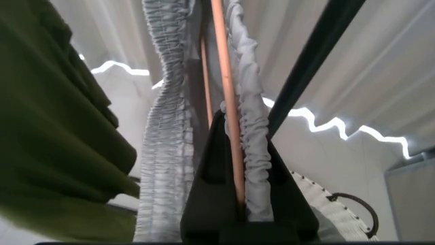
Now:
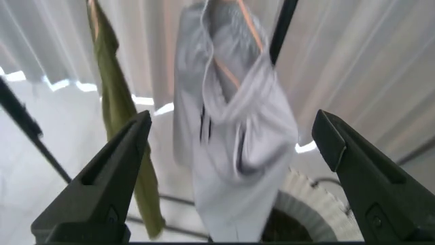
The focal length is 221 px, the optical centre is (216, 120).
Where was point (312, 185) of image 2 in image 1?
[328, 197]
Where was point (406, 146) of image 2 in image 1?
out of view
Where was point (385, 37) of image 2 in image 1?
out of view
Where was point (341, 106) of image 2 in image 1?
[370, 84]
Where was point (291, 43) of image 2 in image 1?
[316, 7]
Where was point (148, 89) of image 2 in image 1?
[142, 61]
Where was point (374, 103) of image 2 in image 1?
[413, 82]
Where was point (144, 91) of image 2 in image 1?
[138, 63]
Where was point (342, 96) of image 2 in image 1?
[373, 73]
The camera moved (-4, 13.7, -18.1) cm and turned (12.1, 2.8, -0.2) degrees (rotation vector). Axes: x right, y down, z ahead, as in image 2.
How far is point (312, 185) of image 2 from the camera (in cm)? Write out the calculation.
Match in image 1: (328, 197)
Lens distortion: small
Without the rotation = (328, 197) rotated by (-12.1, -2.8, 0.2) degrees = (325, 252)
Parallax in y = 252 - 185 = 67 px
Pixels from centre = 252 - 120 = 132 px
Depth = (focal length × move down - pixels from centre × move ahead) / parallax = (221 × 13.7 - 132 × (-18.1)) / 67 = (3027.7 - (-2389.2)) / 67 = 5416.9 / 67 = 80.8 cm
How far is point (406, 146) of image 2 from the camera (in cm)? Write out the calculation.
Match in image 1: out of view, so can't triangulate
Estimated depth ≈ 137.4 cm
